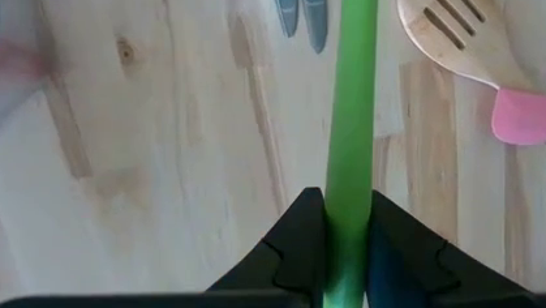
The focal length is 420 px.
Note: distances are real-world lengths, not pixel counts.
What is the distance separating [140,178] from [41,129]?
0.201 ft

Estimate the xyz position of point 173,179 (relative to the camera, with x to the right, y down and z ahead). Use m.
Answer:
(-0.062, 0.016, 0.274)

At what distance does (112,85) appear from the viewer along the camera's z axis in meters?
0.250

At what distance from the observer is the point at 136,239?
0.920ft

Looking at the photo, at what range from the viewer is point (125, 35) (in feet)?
0.801

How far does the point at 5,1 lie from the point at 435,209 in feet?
1.019

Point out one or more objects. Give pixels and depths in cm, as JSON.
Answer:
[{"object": "slotted wooden spatula", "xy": [459, 25], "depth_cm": 27.3}]

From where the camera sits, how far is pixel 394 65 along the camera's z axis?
11.09 inches

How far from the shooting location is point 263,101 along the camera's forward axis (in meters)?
0.271

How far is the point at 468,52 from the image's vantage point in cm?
28.1

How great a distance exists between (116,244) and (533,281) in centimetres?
35.2

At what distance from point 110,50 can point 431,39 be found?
20.4 cm

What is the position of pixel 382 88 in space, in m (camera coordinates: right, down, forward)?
(0.076, -0.046, 0.285)

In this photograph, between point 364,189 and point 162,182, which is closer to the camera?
point 364,189

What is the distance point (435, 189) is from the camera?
31.8 centimetres

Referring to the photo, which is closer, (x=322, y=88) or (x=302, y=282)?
(x=302, y=282)

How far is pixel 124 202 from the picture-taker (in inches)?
10.71

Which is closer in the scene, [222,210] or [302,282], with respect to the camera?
[302,282]
